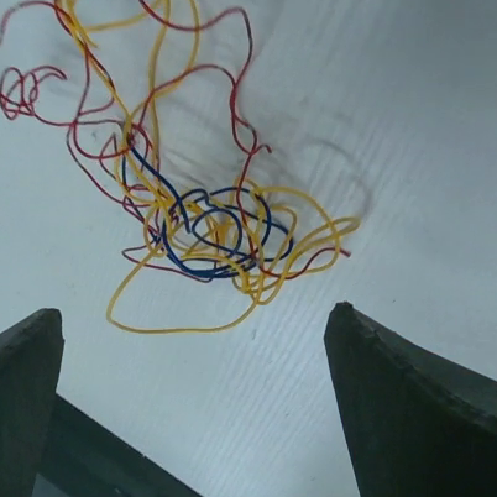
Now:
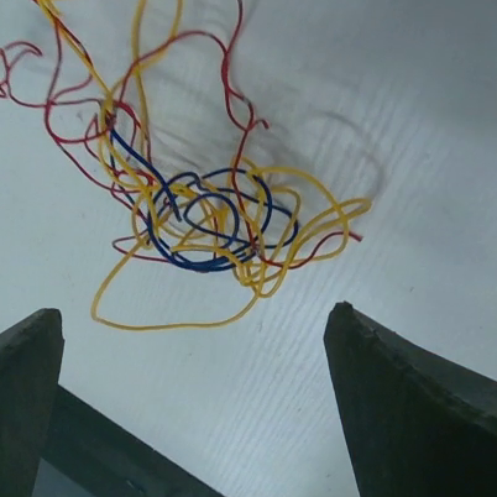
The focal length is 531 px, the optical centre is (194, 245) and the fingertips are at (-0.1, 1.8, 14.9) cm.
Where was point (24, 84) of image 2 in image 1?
[47, 104]
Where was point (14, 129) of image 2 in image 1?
[27, 145]
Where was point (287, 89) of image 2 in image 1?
[288, 119]
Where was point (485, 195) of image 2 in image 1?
[458, 218]
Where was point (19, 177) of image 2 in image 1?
[34, 189]
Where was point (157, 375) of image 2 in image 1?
[154, 380]
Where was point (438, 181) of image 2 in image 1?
[419, 203]
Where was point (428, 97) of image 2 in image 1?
[414, 127]
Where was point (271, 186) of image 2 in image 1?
[270, 205]
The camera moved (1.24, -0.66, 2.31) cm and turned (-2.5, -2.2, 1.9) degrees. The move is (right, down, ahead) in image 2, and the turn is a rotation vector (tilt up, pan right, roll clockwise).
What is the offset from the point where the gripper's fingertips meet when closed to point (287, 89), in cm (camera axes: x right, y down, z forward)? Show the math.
In image 1: (288, 119)
Lens distortion: small
Corrected for the turn = (288, 119) rotated by (2.5, 2.2, -1.9) degrees = (306, 90)
Parallax in x = 306 − 287 = 19 px
Pixels from centre = 306 − 194 = 112 px
Depth = (focal length × move right − pixels from centre × move ahead) / parallax = (531 × 1.24 − 112 × 2.31) / 19 = (658.44 − 258.72) / 19 = 399.72 / 19 = 21.0 cm
Right of the camera = (x − centre x) × depth / focal length = (287 − 194) × 21.0 / 531 = 3.7 cm
Down from the camera = (y − centre y) × depth / focal length = (89 − 245) × 21.0 / 531 = -6.2 cm
From the fingertips = (right, down, depth) − fingertips = (3.7, -6.2, 21.0) − (-0.1, 1.8, 14.9) = (3.8, -8.0, 6.1) cm
If I closed now, would that point be between the fingertips? no
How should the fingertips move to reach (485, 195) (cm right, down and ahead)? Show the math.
In image 1: (458, 218)
Lens distortion: small, but the parallax is too slight for a reliable depth
Depth by eye ≈ 19.4 cm
Right of the camera = (x − centre x) × depth / focal length = (485 − 194) × 19.4 / 531 = 10.6 cm
Down from the camera = (y − centre y) × depth / focal length = (195 − 245) × 19.4 / 531 = -1.8 cm
From the fingertips = (right, down, depth) − fingertips = (10.6, -1.8, 19.4) − (-0.1, 1.8, 14.9) = (10.7, -3.6, 4.5) cm
If I closed now, would that point be between the fingertips? no
